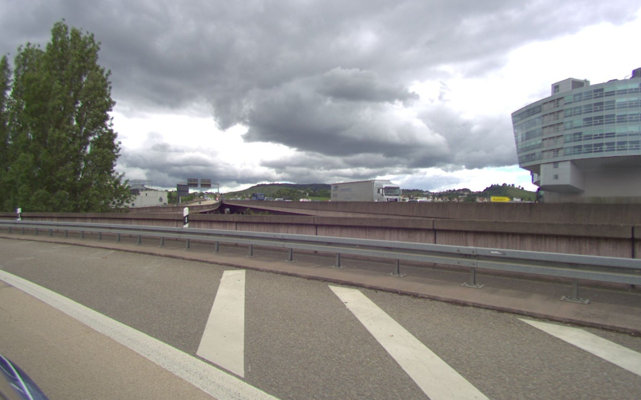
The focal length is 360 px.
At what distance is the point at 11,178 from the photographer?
92.5ft

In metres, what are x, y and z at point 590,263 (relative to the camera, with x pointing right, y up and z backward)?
(3.34, -0.76, -4.62)

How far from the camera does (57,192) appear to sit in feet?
92.7

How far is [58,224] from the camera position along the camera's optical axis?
14153 mm

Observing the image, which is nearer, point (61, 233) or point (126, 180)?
point (61, 233)

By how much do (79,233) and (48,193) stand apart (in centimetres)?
2352

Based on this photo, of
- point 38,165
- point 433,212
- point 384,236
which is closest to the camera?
point 384,236

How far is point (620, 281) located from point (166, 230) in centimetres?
992

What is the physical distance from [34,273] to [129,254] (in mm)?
2599

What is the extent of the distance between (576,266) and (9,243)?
1808cm

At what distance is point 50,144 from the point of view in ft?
93.5

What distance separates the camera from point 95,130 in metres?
32.4

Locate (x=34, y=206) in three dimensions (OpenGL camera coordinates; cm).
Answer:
(-2203, -51, -2713)

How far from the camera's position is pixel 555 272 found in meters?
4.83

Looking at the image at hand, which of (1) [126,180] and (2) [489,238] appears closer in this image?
(2) [489,238]

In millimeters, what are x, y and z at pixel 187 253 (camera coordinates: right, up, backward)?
(-3691, -1447, -9940)

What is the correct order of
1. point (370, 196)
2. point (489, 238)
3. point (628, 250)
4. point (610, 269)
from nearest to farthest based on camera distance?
point (610, 269), point (628, 250), point (489, 238), point (370, 196)

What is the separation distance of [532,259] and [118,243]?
41.8 feet

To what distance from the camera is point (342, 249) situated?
6910 millimetres

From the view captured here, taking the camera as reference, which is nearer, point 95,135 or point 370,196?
point 95,135

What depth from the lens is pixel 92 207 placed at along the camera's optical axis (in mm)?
29425

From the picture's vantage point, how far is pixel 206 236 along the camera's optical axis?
9.48 m

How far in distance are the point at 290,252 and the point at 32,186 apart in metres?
32.0
